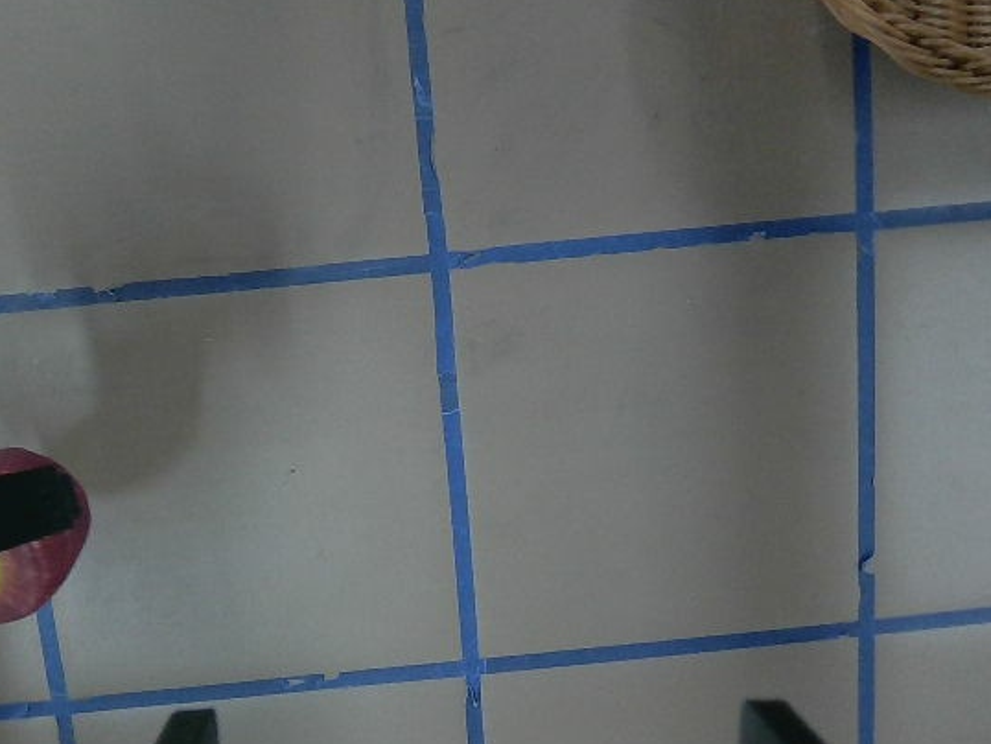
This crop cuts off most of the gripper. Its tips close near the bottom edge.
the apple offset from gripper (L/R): 0.183 m left
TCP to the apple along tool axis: 0.205 m
